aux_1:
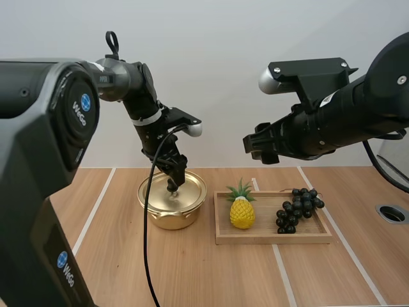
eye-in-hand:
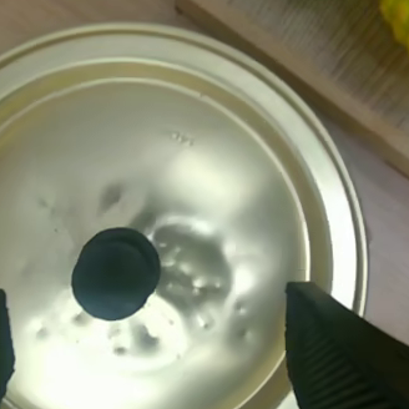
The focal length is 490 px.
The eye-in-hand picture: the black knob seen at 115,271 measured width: 1 in
